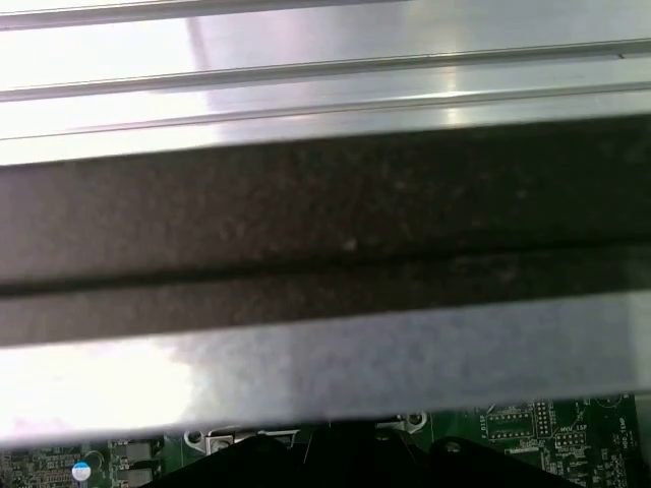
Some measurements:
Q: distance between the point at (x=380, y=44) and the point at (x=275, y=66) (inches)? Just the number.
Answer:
2
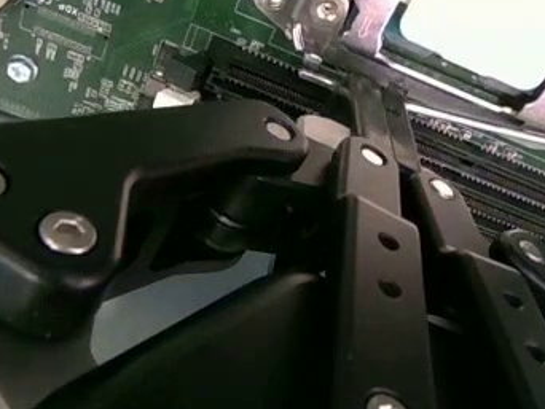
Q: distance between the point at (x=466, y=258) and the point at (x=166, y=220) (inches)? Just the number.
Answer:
2
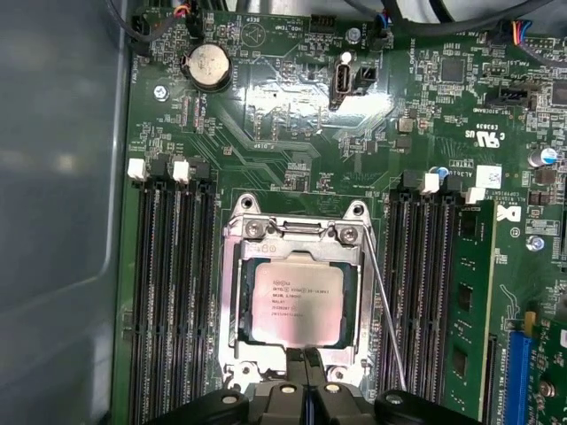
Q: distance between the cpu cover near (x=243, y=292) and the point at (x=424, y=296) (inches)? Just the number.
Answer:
4
